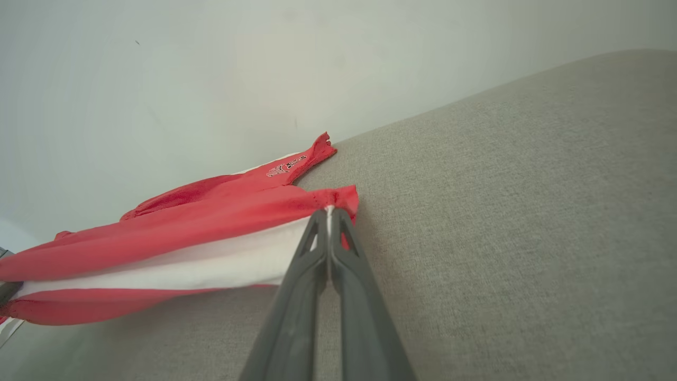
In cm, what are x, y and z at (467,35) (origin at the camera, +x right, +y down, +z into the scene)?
(19.5, -26.9, 39.0)

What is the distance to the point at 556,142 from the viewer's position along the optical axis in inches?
7.77

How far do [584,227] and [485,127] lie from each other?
0.137m

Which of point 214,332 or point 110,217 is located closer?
point 214,332

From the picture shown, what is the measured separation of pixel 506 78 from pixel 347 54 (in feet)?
0.876

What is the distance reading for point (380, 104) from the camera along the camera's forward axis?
47.1cm

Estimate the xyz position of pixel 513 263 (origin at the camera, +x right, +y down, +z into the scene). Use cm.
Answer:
(9.8, 3.0, 14.5)

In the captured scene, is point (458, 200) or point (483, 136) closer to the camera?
point (458, 200)

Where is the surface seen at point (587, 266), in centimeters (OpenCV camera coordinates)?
(12.8, 2.9, 13.0)

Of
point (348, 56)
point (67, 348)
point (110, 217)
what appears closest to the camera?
point (67, 348)

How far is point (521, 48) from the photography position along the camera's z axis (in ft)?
1.291

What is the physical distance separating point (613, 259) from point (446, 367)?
4.03 inches

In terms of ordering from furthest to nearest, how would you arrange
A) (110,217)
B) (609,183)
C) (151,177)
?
(110,217)
(151,177)
(609,183)

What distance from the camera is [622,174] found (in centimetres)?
15.7

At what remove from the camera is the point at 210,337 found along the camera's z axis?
0.193 metres

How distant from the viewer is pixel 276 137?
1.748ft

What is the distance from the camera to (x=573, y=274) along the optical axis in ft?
0.426

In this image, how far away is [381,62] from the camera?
427 mm

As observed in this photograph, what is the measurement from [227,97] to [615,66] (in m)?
0.558

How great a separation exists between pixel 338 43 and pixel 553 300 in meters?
0.441

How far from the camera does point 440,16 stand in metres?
0.380

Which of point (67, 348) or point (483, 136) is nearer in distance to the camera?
point (483, 136)

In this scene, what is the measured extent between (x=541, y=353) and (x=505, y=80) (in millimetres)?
458
